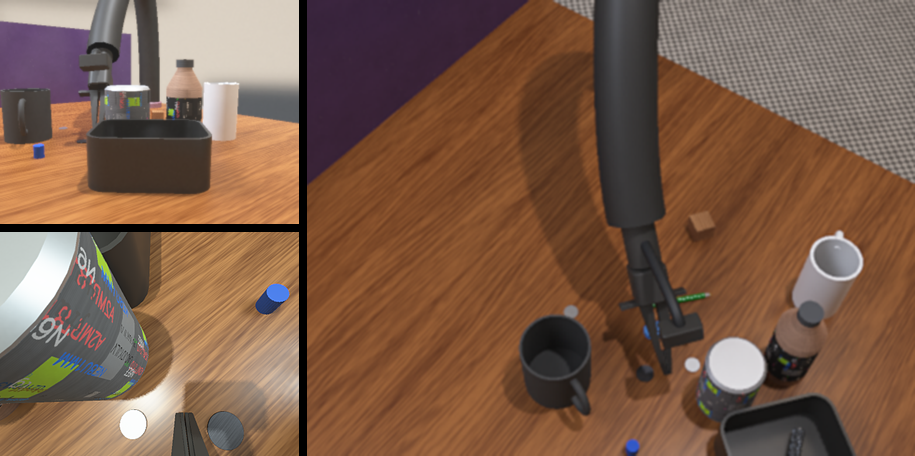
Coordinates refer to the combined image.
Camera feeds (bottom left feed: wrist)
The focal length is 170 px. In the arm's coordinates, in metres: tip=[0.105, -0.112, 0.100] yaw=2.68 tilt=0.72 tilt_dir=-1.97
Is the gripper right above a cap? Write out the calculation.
Cap: pixel (272, 298)
Spot straight below the gripper: (183, 414)
Error right in the picture ≈ 0.069 m
Error up in the picture ≈ 0.080 m
Picture right, in the arm's axes = (cos(yaw), sin(yaw)) = (cos(2.68), sin(2.68)) = (-0.895, 0.445)
Picture up, in the arm's axes = (-sin(yaw), cos(yaw)) = (-0.445, -0.895)
Move = error right × picture right + error up × picture up = 0.069 × (-0.895, 0.445) + 0.080 × (-0.445, -0.895) = (-0.097, -0.041) m
New position = tip + move = (0.105, -0.112) + (-0.097, -0.041) = (0.008, -0.153) m
Length of the move = √((-0.097)² + (-0.041)²) = 0.105 m
Lined up (within 0.02 m)? 0.105 ≥ 0.02, so no
